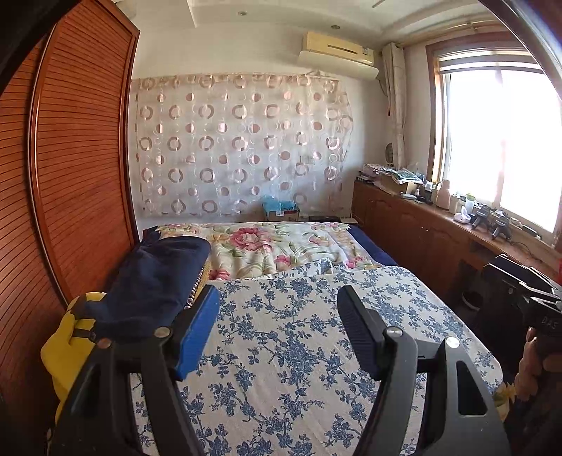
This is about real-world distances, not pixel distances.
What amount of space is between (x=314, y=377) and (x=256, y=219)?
2002mm

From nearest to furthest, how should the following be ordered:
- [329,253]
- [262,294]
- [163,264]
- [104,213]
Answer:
[163,264] < [262,294] < [104,213] < [329,253]

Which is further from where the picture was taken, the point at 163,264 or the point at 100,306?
the point at 163,264

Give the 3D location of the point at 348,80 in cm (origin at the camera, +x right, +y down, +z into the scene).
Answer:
(74.6, -165.0, 182.5)

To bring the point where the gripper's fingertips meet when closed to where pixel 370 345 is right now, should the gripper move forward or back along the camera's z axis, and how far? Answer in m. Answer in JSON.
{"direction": "back", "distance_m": 0.060}

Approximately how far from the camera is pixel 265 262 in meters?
1.06

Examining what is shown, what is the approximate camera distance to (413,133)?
1719mm

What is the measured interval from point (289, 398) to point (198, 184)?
204.3cm

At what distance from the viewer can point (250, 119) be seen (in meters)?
1.84

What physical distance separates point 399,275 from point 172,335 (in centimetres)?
58.9

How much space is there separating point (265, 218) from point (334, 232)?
0.89m

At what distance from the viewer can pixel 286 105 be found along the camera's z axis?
72.50 inches

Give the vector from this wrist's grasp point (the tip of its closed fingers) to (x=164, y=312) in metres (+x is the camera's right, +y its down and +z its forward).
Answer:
(-0.169, 0.083, 0.140)

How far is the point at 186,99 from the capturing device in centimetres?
162.5

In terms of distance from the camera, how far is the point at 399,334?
2.76 inches

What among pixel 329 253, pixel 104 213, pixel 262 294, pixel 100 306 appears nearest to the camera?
pixel 100 306

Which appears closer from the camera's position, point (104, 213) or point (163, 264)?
point (163, 264)

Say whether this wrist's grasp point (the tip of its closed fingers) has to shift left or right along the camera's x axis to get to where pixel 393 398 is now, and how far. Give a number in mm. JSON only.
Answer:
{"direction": "right", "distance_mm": 33}

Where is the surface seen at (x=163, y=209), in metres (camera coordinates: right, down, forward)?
(-1.192, -0.240, 1.988)

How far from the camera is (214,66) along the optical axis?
155.4 cm

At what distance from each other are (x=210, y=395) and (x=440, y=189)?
75.47 inches

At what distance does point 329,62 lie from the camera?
159.0 centimetres

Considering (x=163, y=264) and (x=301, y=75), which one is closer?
(x=163, y=264)

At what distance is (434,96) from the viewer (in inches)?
52.15

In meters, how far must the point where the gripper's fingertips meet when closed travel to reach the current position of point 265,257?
0.99

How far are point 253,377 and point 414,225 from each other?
1635 mm

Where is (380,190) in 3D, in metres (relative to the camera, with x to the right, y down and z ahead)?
(0.955, -0.396, 1.859)
